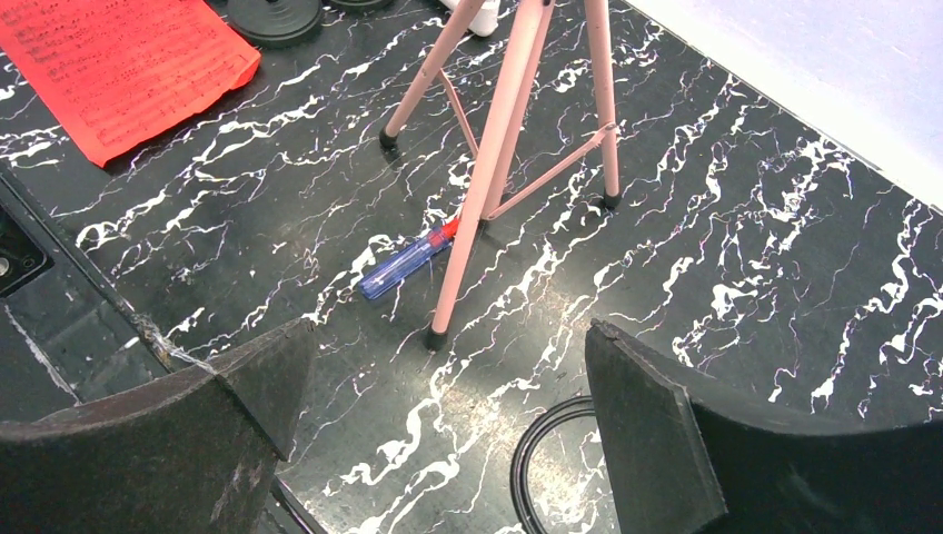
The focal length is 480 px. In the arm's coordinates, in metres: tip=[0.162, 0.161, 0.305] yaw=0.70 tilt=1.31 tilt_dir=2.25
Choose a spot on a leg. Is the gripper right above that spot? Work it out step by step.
Leg: pixel (420, 86)
Spot straight below the gripper: (436, 436)
Error right in the image ≈ -0.021 m
Error up in the image ≈ 0.266 m
Image right, in the arm's axes = (cos(yaw), sin(yaw)) = (cos(0.70), sin(0.70)) = (0.765, 0.644)
Image up, in the arm's axes = (-sin(yaw), cos(yaw)) = (-0.644, 0.765)
Move = error right × image right + error up × image up = -0.021 × (0.765, 0.644) + 0.266 × (-0.644, 0.765) = (-0.187, 0.190) m
Target = tip + move = (0.162, 0.161) + (-0.187, 0.190) = (-0.025, 0.351) m
Length of the move = √((-0.187)² + 0.190²) = 0.267 m
Lined up (within 0.02 m)? 0.267 ≥ 0.02, so no
